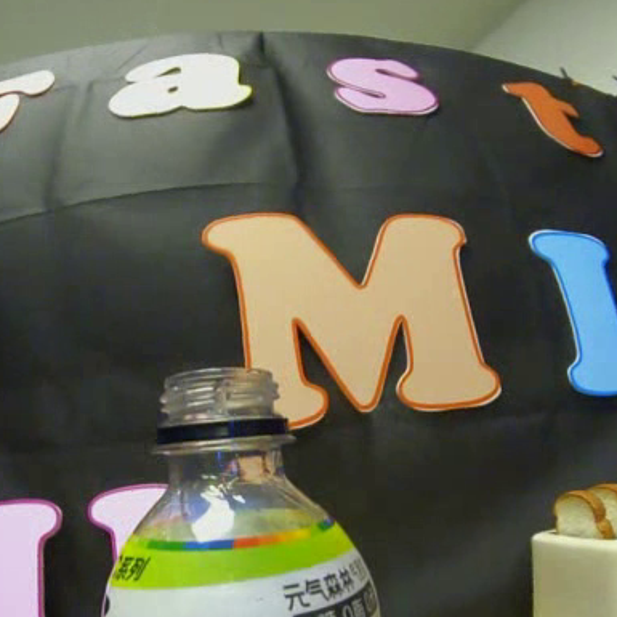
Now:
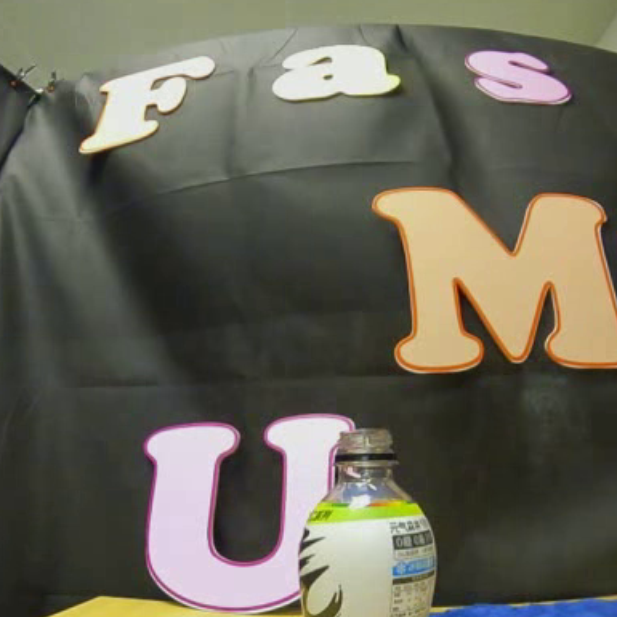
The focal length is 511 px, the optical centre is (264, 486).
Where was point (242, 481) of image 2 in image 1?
[70, 564]
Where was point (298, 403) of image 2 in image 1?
[122, 472]
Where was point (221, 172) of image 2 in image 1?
[39, 203]
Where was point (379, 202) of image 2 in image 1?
[210, 233]
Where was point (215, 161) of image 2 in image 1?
[33, 190]
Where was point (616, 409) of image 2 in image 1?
[474, 452]
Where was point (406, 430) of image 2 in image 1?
hidden
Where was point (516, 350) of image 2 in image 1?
[365, 396]
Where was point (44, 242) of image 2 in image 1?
out of view
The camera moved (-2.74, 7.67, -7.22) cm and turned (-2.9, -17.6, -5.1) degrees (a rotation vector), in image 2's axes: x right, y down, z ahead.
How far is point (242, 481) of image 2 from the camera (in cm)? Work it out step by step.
In image 1: (70, 564)
Lens distortion: too large to triangulate
Estimated depth ≈ 77.5 cm
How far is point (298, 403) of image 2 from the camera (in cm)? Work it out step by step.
In image 1: (122, 472)
Lens distortion: too large to triangulate
Estimated depth ≈ 75.2 cm
